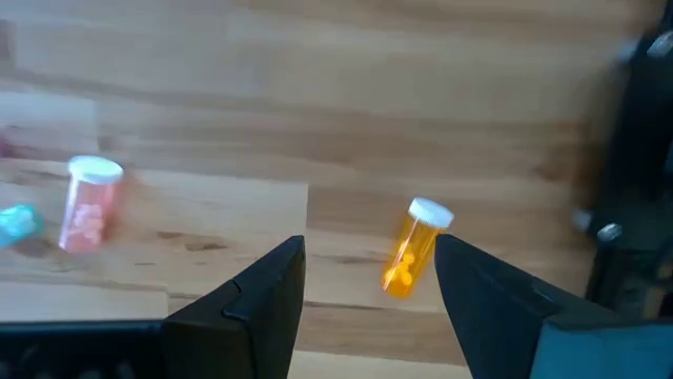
Input: Teleop here, how wide is the orange bottle near [415, 247] so I can set the jaws?
Output: Maybe 2.5 cm.
Input: Give me a length estimate for the orange bottle near [415, 247].
Output: 7.3 cm or so.
Input: How wide must the gripper open to fit around the red-pink bottle near [87, 205]?
Output: 3.6 cm
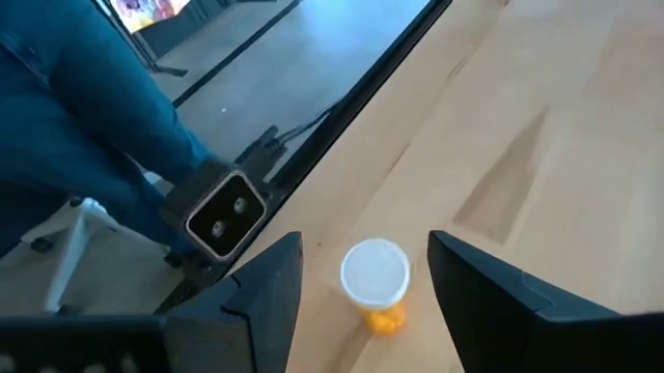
Input: Teleop here, how wide is the white cap so I can set the jaws?
Output: Maybe 2.6 cm.
